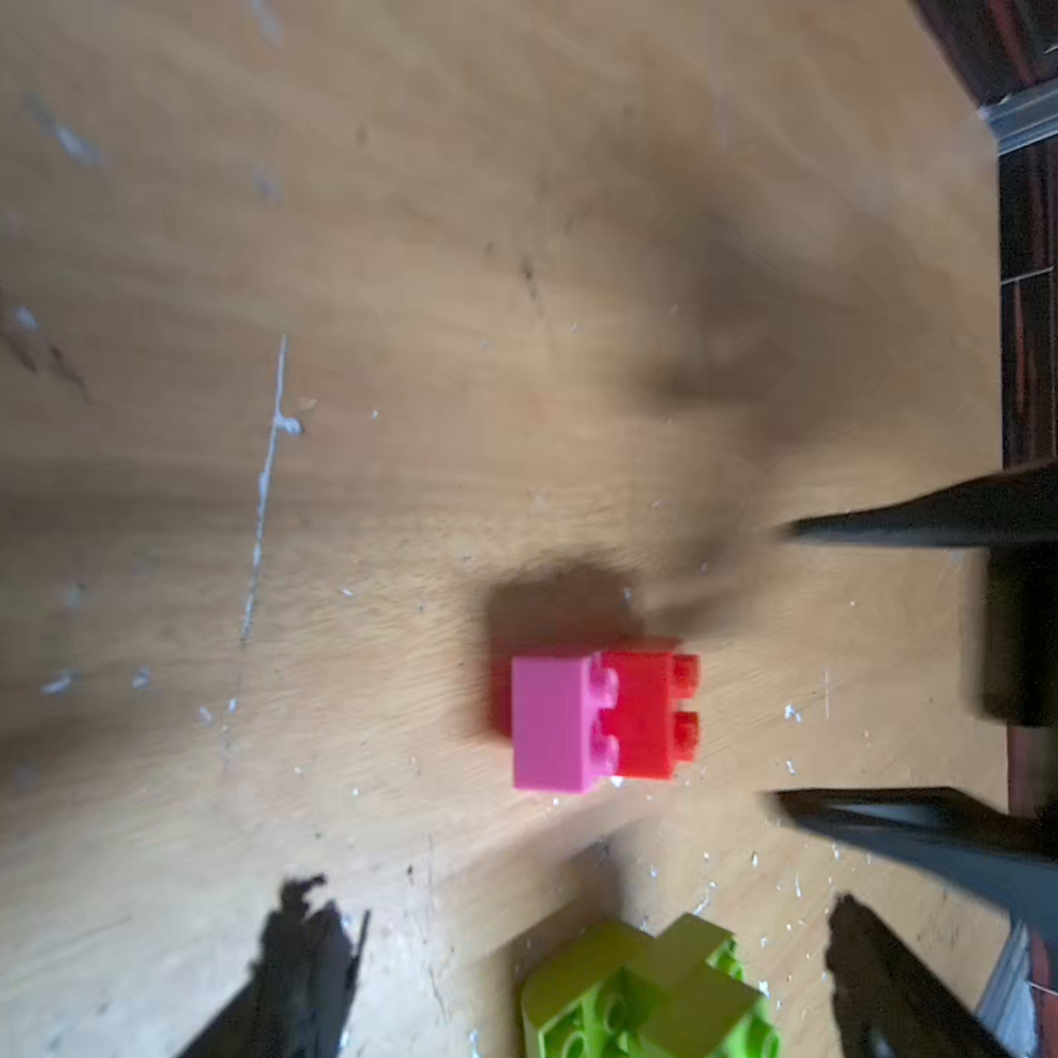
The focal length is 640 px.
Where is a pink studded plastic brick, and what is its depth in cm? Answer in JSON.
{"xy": [565, 751], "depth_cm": 16.4}
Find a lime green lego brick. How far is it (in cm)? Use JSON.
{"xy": [710, 1039], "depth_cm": 16.2}
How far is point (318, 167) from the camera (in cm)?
14.4
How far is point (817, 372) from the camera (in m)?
0.325
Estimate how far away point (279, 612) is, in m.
0.138
